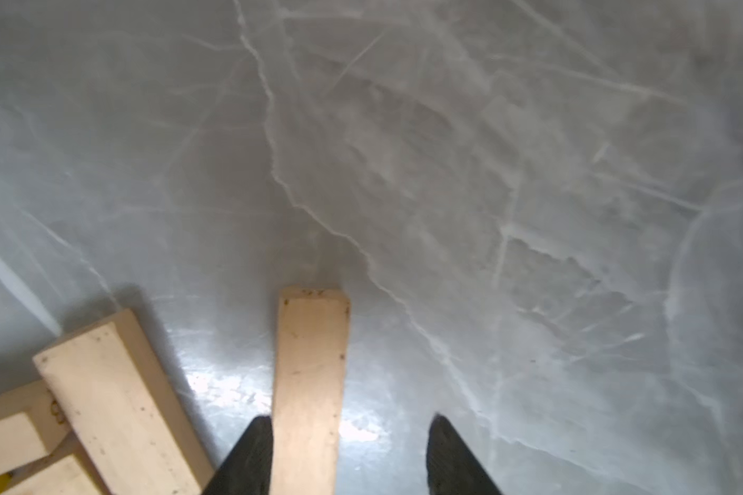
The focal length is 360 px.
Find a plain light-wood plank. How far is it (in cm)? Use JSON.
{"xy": [313, 320], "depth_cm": 12.1}
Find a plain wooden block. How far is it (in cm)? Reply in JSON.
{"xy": [102, 373], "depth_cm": 11.1}
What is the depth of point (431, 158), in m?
0.138
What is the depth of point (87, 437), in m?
0.113
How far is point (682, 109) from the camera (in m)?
0.159
